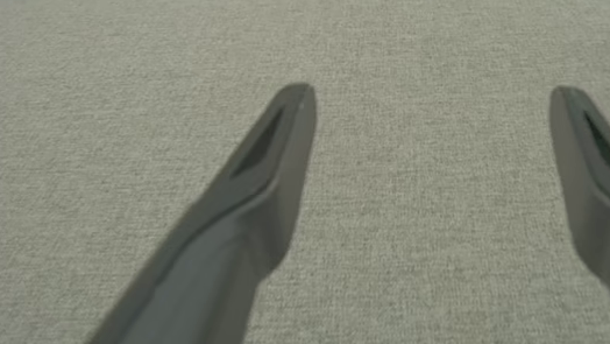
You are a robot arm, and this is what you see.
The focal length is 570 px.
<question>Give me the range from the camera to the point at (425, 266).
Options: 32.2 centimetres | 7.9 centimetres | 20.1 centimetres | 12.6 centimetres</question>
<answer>20.1 centimetres</answer>
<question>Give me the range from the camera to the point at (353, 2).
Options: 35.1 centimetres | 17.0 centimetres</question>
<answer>35.1 centimetres</answer>
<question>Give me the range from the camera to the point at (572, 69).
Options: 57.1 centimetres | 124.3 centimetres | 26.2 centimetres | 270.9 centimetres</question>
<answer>26.2 centimetres</answer>
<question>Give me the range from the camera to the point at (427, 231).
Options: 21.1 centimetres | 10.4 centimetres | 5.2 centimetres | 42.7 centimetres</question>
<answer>21.1 centimetres</answer>
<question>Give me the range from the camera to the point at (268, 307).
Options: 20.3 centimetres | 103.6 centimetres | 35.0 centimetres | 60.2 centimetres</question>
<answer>20.3 centimetres</answer>
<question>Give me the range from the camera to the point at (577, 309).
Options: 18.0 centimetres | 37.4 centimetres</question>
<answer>18.0 centimetres</answer>
